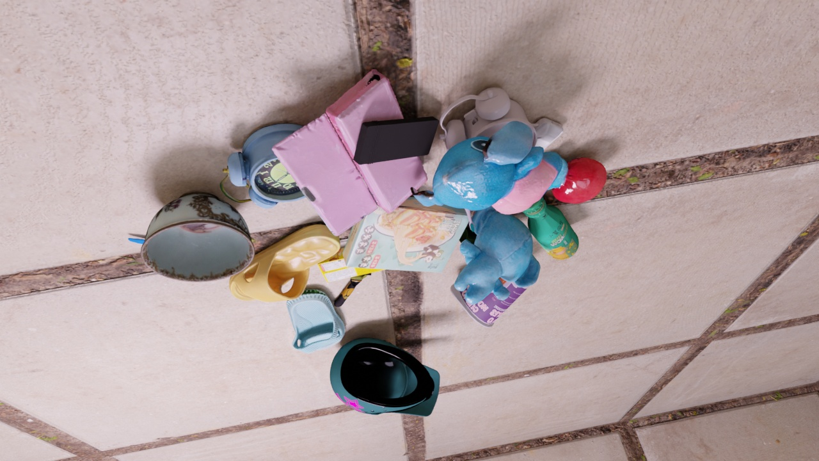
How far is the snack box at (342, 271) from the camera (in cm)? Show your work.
Endpoints: (326, 280), (381, 269)
Actual span ≈ 10.7 cm
Span in the image = √((381 − 326)² + (280 − 269)²) = 56 px
Focal length ≈ 590 px
Depth = focal length × actual span / span in the image = 590 × 10.7 / 56 = 112.7 cm
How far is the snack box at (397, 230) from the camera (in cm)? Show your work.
Endpoints: (350, 231), (460, 237)
Actual span ≈ 19.5 cm
Span in the image = √((460 − 350)² + (237 − 231)²) = 110 px
Depth = focal length × actual span / span in the image = 590 × 19.5 / 110 = 104.6 cm
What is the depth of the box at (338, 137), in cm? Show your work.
Endpoints: (300, 189), (403, 114)
Actual span ≈ 17.9 cm
Span in the image = √((403 − 300)² + (189 − 114)²) = 127 px
Depth = focal length × actual span / span in the image = 590 × 17.9 / 127 = 83.2 cm
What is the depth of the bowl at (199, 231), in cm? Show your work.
Endpoints: (129, 240), (251, 240)
Actual span ≈ 18.6 cm
Span in the image = 251 − 129 = 122 px
Depth = focal length × actual span / span in the image = 590 × 18.6 / 122 = 90.0 cm
